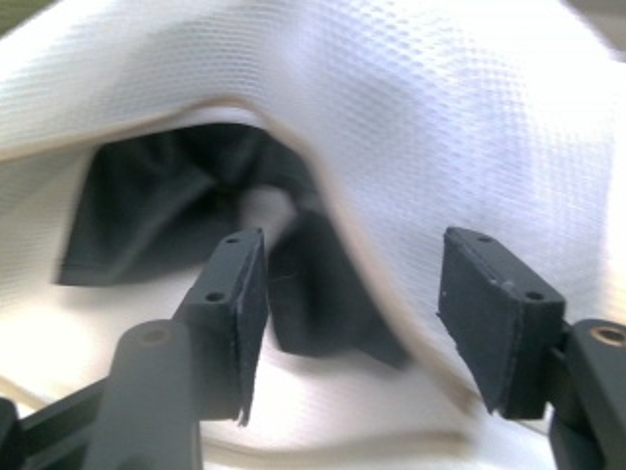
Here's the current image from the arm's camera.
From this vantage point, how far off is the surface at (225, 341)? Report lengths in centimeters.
About 7.5 cm
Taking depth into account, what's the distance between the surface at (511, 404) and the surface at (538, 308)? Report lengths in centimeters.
About 2.0 cm
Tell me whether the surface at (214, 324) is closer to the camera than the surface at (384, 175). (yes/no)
Yes
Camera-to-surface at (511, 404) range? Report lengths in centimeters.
About 7.9 cm
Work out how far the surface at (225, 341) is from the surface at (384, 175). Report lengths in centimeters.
About 9.1 cm
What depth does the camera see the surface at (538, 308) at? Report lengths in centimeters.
About 7.3 cm
